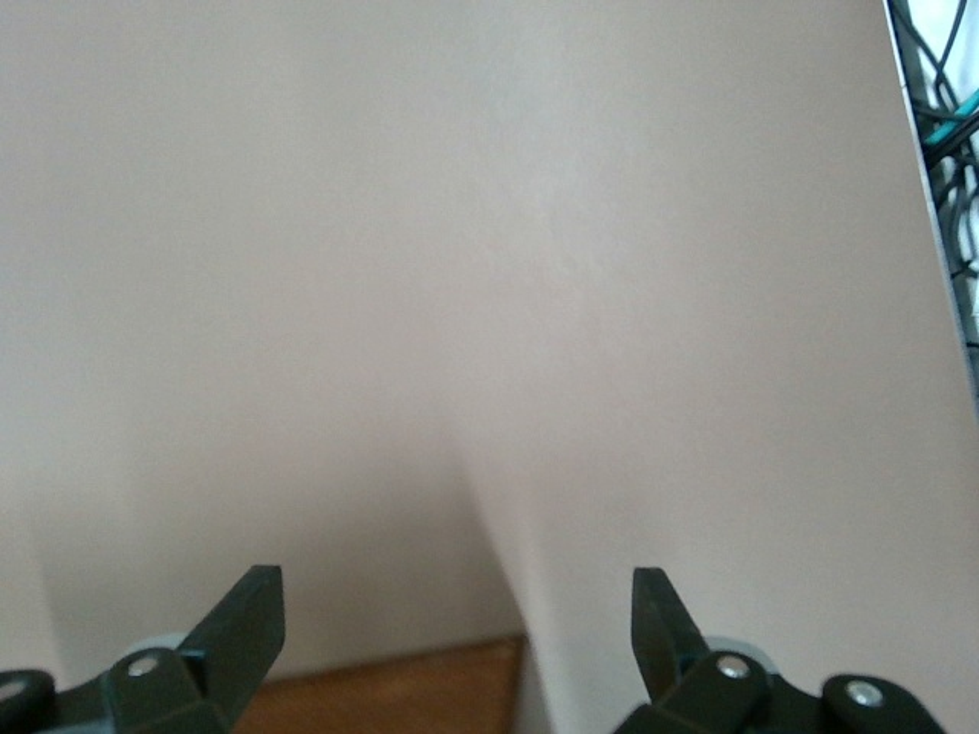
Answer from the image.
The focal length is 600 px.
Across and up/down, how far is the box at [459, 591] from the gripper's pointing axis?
0.7 inches left, then 5.4 inches down.
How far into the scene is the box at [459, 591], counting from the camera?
18.5 inches.
